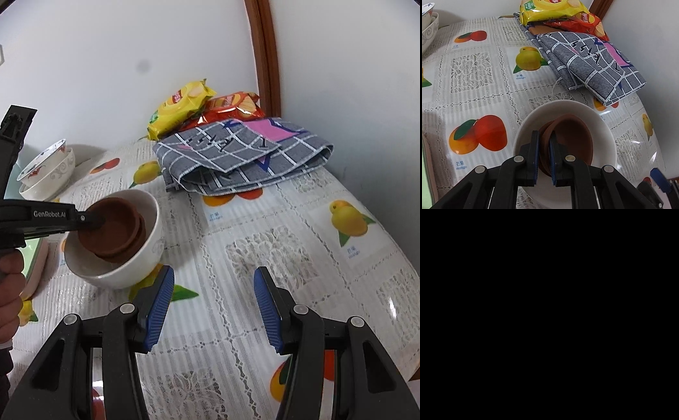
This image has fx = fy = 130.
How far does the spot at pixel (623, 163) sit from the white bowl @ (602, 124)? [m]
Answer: The distance is about 0.127 meters.
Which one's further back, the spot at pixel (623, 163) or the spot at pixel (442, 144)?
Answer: The spot at pixel (623, 163), I'd say.
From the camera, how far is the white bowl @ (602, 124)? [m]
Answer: Close to 0.148 meters.
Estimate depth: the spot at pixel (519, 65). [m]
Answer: About 0.222 meters from the camera.
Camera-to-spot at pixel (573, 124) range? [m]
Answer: About 0.135 meters.
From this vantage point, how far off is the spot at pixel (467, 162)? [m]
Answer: The spot at pixel (467, 162) sits about 0.123 meters away.
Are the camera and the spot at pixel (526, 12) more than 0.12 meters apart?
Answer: yes
